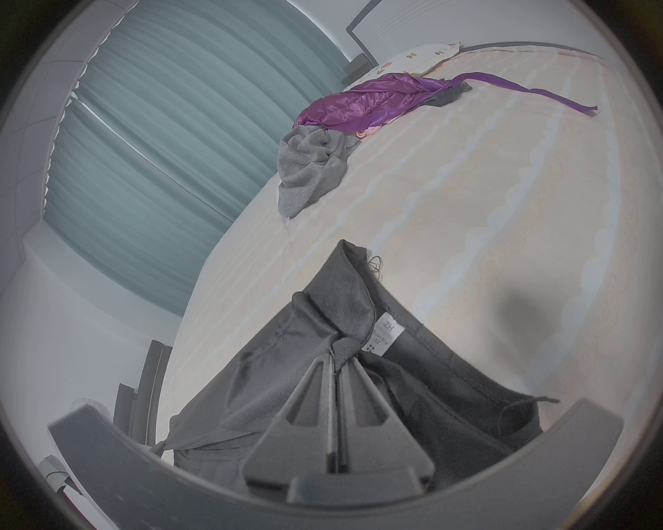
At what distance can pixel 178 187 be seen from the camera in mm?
1155

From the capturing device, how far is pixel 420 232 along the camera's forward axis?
140 mm

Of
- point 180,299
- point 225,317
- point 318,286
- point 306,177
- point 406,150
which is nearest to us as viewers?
point 318,286

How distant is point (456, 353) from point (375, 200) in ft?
0.571

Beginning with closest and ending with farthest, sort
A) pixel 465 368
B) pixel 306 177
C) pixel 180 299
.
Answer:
pixel 465 368 → pixel 306 177 → pixel 180 299

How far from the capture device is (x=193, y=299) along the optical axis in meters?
0.832

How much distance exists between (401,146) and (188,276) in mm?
2225

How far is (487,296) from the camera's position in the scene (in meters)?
0.085

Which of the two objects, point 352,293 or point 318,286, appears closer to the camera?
point 352,293

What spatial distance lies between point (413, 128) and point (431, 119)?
0.118ft

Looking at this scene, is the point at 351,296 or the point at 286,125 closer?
the point at 351,296

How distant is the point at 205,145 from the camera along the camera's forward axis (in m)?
1.057

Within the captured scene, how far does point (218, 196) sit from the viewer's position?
1.329 meters

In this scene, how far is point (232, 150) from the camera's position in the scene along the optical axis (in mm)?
1159

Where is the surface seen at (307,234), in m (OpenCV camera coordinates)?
(-0.035, -0.046, 0.267)

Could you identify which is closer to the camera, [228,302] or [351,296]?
[351,296]

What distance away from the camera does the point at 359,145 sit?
1.128 feet

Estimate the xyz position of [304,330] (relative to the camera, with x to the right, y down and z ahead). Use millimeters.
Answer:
(-23, 56, 149)

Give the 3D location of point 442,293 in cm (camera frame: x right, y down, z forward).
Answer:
(7.3, 1.9, 10.6)

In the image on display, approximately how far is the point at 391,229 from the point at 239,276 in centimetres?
36.4

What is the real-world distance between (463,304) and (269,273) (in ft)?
0.878

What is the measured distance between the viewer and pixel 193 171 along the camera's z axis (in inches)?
44.73

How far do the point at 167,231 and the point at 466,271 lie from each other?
2.071 meters
